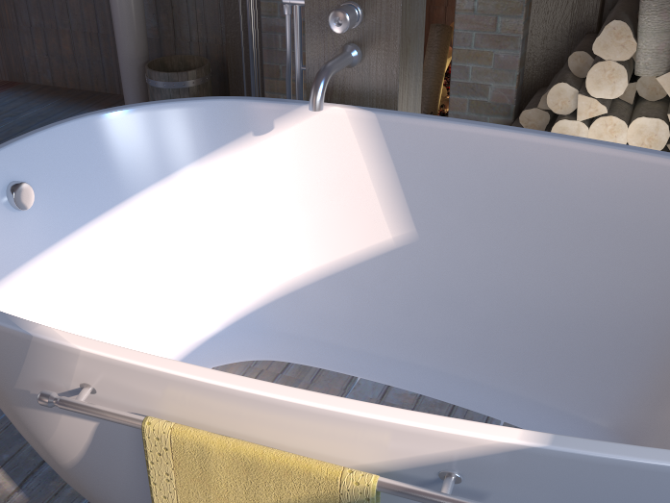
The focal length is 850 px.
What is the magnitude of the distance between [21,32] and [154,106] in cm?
271

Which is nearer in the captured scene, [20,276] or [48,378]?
[48,378]

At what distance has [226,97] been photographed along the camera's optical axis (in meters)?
2.30

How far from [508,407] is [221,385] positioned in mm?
1147

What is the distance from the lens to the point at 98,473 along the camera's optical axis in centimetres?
153

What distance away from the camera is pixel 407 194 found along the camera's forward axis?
2201mm

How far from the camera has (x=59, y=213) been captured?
2.12 meters

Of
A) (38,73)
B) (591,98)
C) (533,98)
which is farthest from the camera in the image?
(38,73)

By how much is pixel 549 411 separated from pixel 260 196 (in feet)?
3.07

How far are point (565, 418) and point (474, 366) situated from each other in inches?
10.1

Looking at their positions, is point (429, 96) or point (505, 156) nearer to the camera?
point (505, 156)

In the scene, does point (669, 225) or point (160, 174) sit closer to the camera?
point (669, 225)

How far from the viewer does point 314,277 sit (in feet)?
7.70

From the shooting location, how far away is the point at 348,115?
2.21 m

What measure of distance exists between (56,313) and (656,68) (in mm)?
2089

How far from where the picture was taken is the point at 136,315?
227 centimetres

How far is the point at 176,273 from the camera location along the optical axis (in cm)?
234

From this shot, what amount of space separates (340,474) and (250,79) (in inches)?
109

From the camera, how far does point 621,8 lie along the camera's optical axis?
3.06 metres

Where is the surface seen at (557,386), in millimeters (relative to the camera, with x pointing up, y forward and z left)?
(-329, 2104, -539)

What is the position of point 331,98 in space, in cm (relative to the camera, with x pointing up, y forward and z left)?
(41, 232, 1)

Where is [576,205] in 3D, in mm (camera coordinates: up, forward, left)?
(105, 2017, -554)

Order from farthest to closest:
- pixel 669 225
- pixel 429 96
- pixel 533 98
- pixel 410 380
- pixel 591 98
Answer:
pixel 429 96 → pixel 533 98 → pixel 591 98 → pixel 410 380 → pixel 669 225
